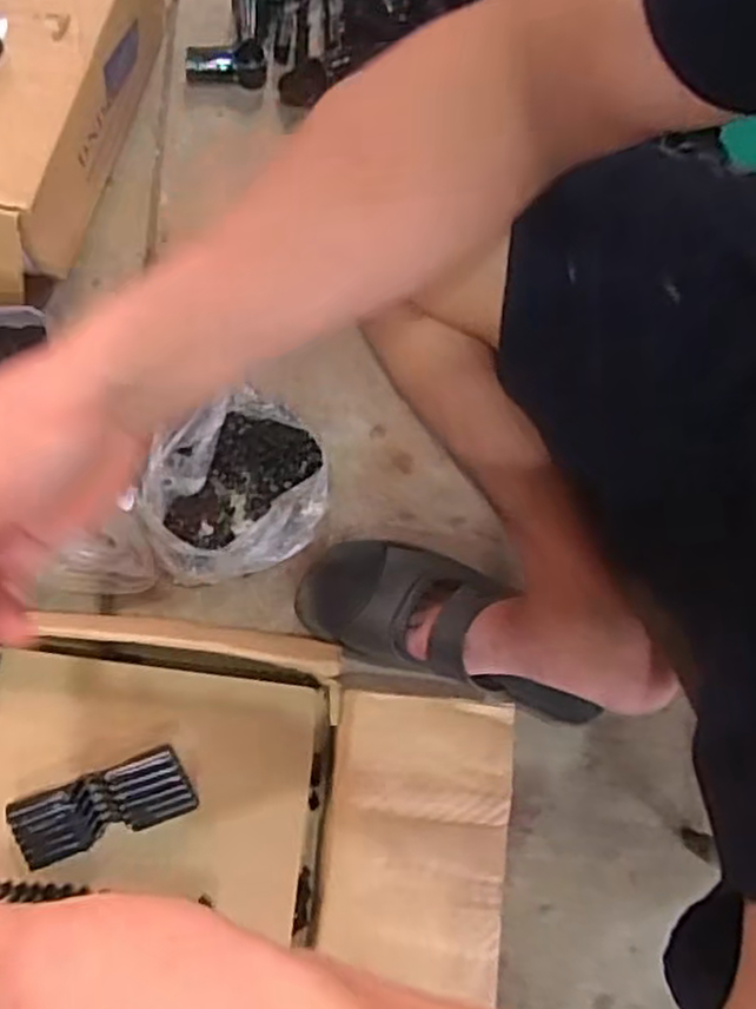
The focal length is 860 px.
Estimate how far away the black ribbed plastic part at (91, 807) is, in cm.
64.7
